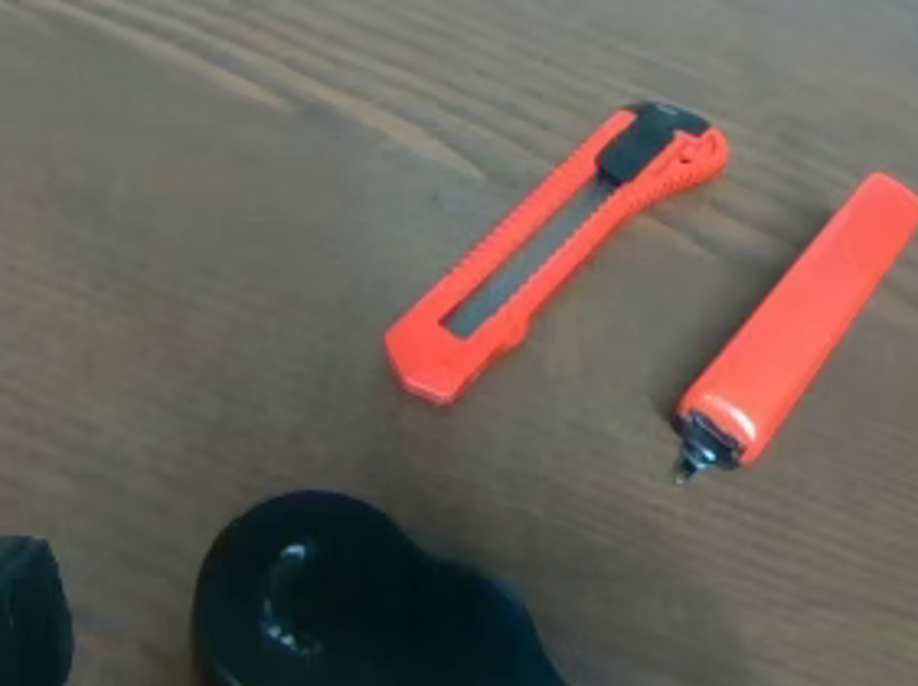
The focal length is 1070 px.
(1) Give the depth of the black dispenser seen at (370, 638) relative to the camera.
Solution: From the lens, the black dispenser seen at (370, 638) is about 0.205 m away.
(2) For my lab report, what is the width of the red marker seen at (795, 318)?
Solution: The real width of the red marker seen at (795, 318) is roughly 0.021 m.
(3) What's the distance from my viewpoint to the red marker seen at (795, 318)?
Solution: Looking through the camera, the red marker seen at (795, 318) is about 0.269 m away.
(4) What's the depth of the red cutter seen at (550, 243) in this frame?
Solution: From where the picture was taken, the red cutter seen at (550, 243) is about 0.295 m away.
